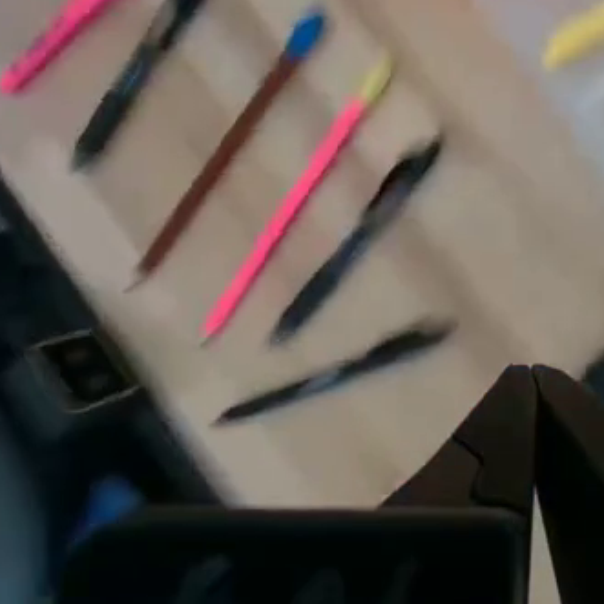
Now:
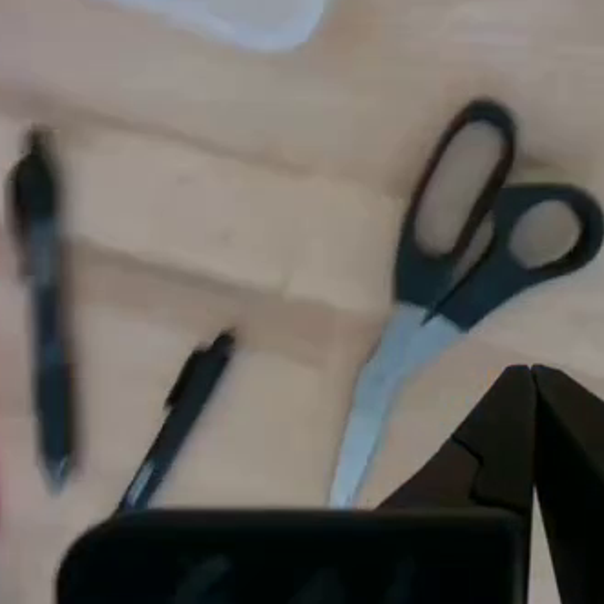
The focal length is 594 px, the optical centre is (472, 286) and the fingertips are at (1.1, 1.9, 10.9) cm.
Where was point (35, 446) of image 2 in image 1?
[279, 311]
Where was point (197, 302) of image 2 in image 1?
[444, 293]
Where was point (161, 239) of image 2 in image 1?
[456, 242]
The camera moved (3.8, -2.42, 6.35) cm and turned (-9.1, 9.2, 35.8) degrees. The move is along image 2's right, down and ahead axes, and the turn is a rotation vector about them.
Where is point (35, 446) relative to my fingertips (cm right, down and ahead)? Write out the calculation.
Match in image 1: (279, 311)
Lens distortion: small
Without the rotation = (279, 311) rotated by (9.1, -9.2, -35.8) degrees = (202, 365)
Shift in x = 202 − 35 = 167 px
Pixels from centre = 202 − 472 = -270 px
Depth = (focal length × move right − pixels from centre × move ahead) ÷ shift = (594 × 3.8 − (-270) × 6.35) ÷ 167 = (2257.2 − (-1714.5)) ÷ 167 = 3971.7 ÷ 167 = 23.8 cm
Right of the camera ≈ -17.7 cm
Down from the camera ≈ 6.5 cm
Offset = (right, down, depth) − fingertips = (-17.7, 6.5, 23.8) − (1.1, 1.9, 10.9) = (-18.8, 4.6, 12.9) cm
Between the fingers? no
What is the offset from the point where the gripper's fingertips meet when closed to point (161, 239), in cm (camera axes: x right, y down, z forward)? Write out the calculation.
Match in image 1: (456, 242)
Lens distortion: small
Without the rotation = (456, 242) rotated by (9.1, -9.2, -35.8) degrees = (311, 198)
Shift in x = 311 − 161 = 150 px
Pixels from centre = 311 − 472 = -161 px
Depth = (focal length × move right − pixels from centre × move ahead) ÷ shift = (594 × 3.8 − (-161) × 6.35) ÷ 150 = (2257.2 − (-1022.35)) ÷ 150 = 3279.55 ÷ 150 = 21.9 cm
Right of the camera = (x − centre x) × depth ÷ focal length = (161 − 472) × 21.9 ÷ 594 = -11.5 cm
Down from the camera = (y − centre y) × depth ÷ focal length = (239 − 286) × 21.9 ÷ 594 = -1.7 cm
Offset = (right, down, depth) − fingertips = (-11.5, -1.7, 21.9) − (1.1, 1.9, 10.9) = (-12.6, -3.6, 11.0) cm
Between the fingers? no
